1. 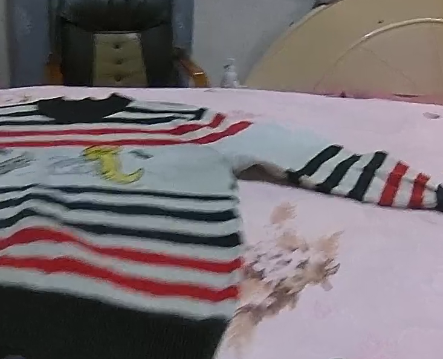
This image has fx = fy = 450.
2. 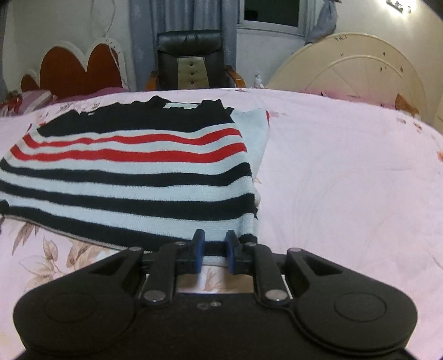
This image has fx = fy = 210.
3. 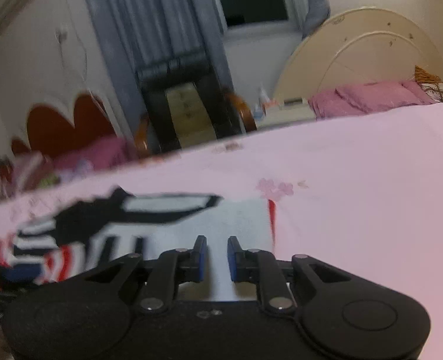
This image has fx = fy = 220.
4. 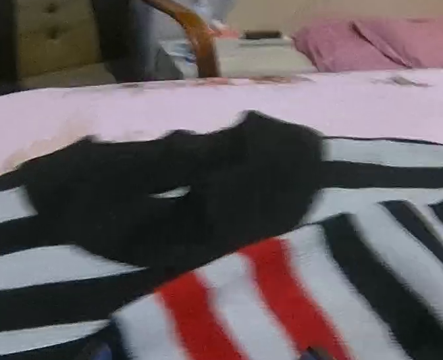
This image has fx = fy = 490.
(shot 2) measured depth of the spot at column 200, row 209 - 6.9 inches.
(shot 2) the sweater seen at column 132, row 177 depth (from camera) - 7.9 inches.
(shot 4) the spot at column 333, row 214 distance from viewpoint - 8.8 inches.
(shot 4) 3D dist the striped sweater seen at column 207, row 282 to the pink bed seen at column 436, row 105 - 10.3 inches.
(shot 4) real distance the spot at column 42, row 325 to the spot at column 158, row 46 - 52.9 inches.
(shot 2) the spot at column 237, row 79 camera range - 40.6 inches.
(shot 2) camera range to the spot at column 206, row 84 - 48.2 inches.
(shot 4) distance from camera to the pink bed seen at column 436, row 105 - 13.7 inches.
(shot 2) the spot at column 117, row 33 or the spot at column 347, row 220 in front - The spot at column 347, row 220.
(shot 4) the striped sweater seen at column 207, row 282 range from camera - 6.6 inches.
